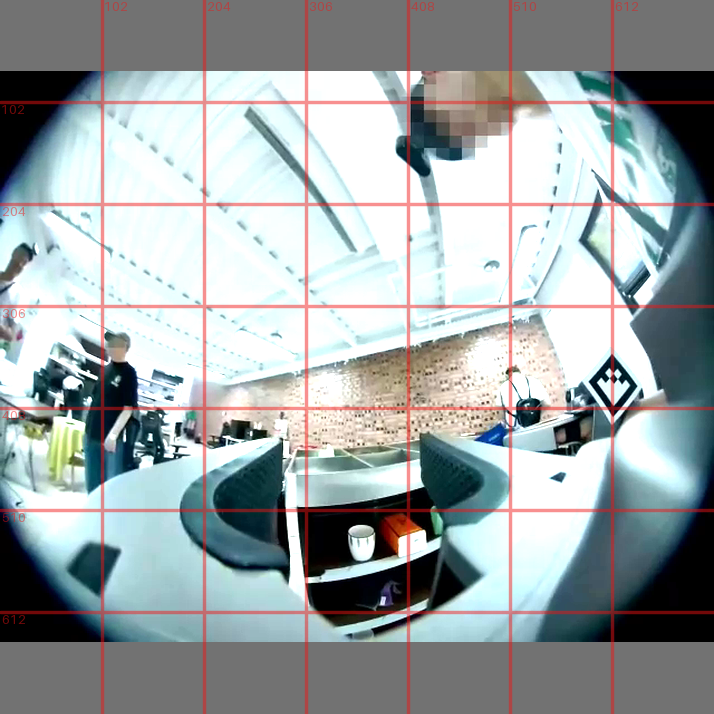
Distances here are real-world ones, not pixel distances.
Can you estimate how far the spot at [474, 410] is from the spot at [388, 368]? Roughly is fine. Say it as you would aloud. Five feet.
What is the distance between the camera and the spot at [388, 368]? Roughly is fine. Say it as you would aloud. Ten feet.
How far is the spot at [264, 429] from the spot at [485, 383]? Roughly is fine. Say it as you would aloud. Sixteen feet.
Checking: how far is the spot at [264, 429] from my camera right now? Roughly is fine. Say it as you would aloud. Thirteen feet.
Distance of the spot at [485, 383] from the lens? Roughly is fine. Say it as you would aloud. Seven feet.
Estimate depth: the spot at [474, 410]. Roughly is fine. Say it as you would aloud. Seven feet.
